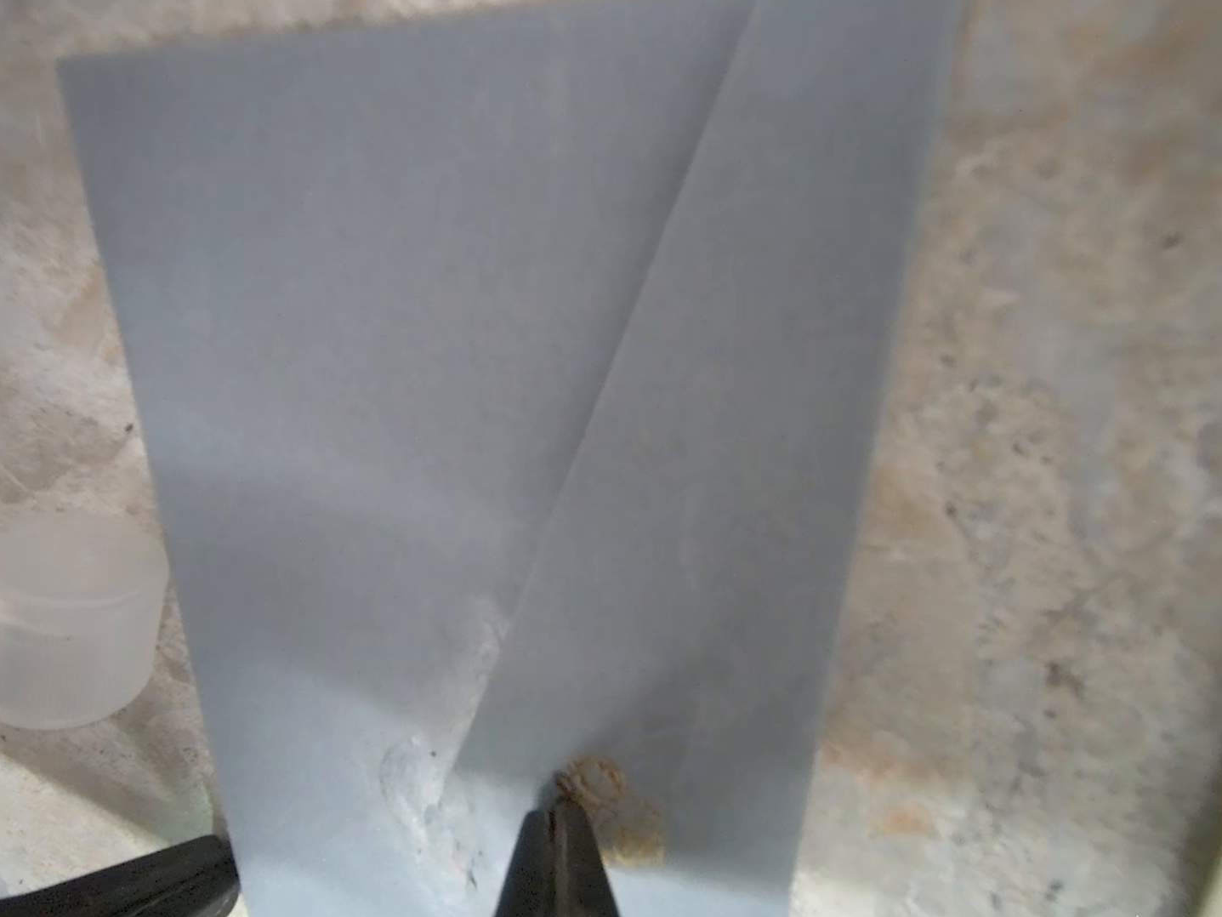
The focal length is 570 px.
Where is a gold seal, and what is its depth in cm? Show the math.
Location: (605, 792)
Opposite edges: (582, 757), (650, 865)
Apparent size = sqrt((650 - 582)^2 + (865 - 757)^2) = 128 px
Real size ≈ 2.2 cm
Depth = focal length * real size / apparent size = 570 * 2.2 / 128 = 9.8 cm
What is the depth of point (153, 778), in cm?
12.9
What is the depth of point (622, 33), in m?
0.064
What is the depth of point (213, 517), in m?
0.100
